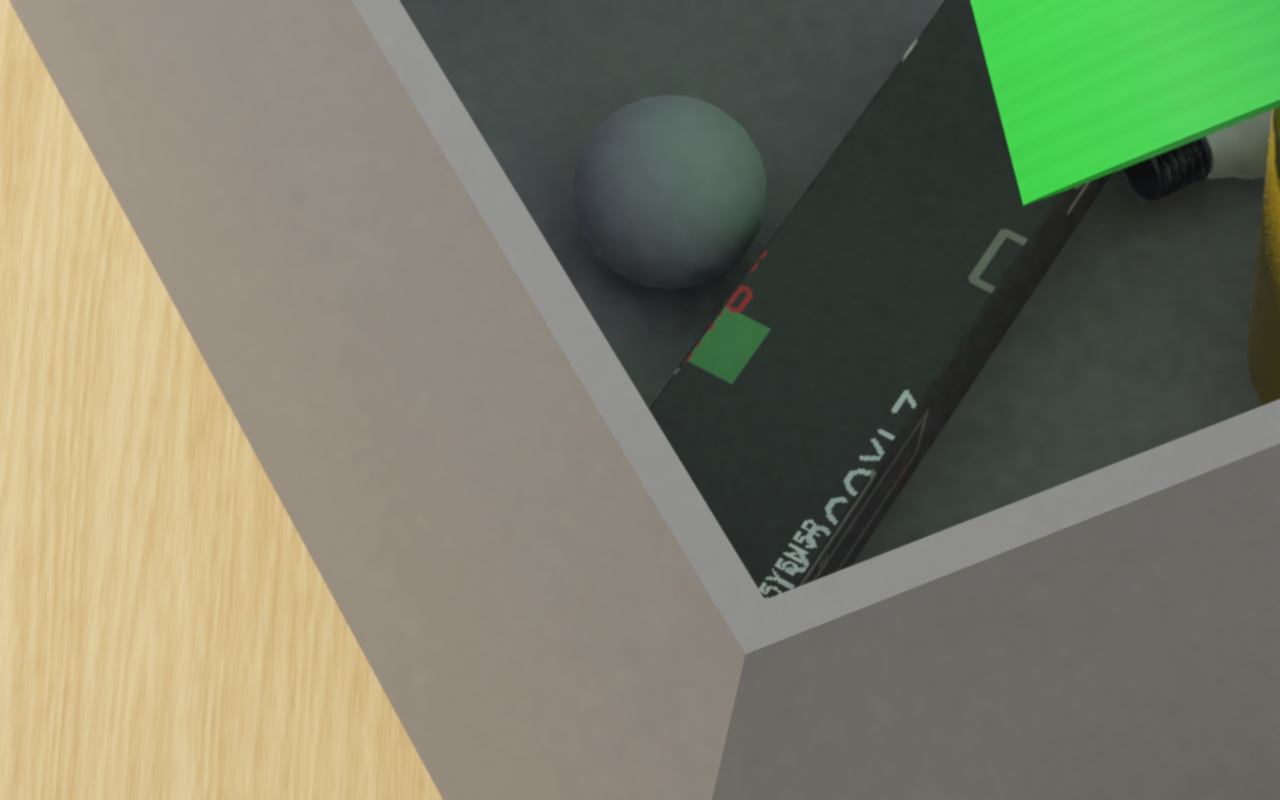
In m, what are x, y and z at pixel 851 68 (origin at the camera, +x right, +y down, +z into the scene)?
(0.046, -0.072, 0.863)

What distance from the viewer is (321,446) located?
2.446ft

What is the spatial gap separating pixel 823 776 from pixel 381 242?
12.2cm

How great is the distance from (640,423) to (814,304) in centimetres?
18.8

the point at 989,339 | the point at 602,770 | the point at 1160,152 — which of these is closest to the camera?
the point at 602,770

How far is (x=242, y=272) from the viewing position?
29.74 inches

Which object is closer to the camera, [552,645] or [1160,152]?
[552,645]

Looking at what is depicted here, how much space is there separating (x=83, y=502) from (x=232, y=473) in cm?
3.0

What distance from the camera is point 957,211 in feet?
2.619

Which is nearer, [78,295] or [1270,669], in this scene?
[1270,669]

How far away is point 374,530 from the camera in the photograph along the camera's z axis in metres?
0.732

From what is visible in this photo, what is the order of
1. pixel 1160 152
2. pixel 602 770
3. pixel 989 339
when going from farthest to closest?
pixel 989 339 → pixel 1160 152 → pixel 602 770

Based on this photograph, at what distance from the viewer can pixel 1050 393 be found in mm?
817

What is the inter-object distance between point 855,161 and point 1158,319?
0.078 meters

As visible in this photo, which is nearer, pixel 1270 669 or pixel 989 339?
pixel 1270 669

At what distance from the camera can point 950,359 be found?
0.777 meters

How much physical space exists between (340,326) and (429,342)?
0.048 meters

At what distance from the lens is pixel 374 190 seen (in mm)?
663

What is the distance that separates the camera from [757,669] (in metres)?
0.581

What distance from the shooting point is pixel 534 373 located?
2.032ft

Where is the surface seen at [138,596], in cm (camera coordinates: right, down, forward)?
(-9.8, 3.8, 77.0)

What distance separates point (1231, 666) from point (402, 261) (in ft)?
0.512

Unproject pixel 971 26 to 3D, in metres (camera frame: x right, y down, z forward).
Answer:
(0.069, -0.078, 0.827)
